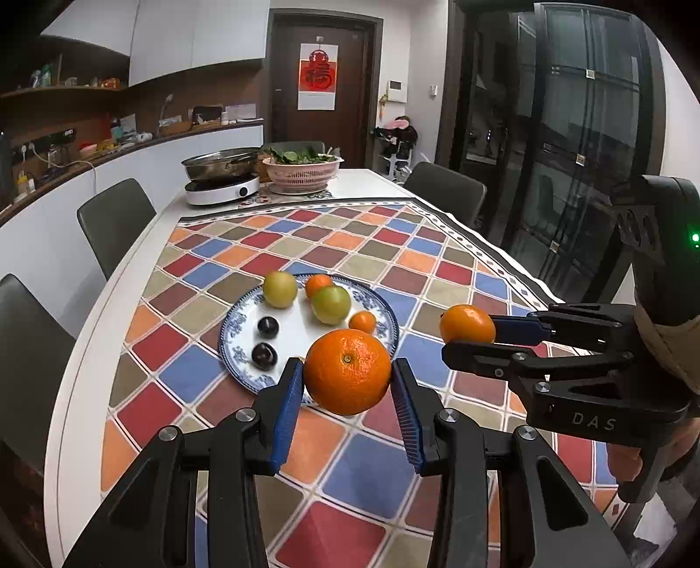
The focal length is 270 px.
Which has the lower depth value, the surface at (317, 419) or the surface at (273, 90)?
the surface at (317, 419)

What is the distance between the camera and the surface at (367, 360)?
around 0.106 meters

Tell me the distance between the camera and the surface at (530, 216).
around 1.193 meters

What's the distance to the surface at (345, 139) from the camera position?
around 2.161 meters

Which object has the greater depth, the surface at (363, 410) or the surface at (360, 242)?
the surface at (360, 242)

In the actual world, the surface at (530, 216) is how far from the surface at (273, 90)?
around 2.131 meters

how far is the surface at (360, 242) from the surface at (317, 419) in real life
around 0.376 meters

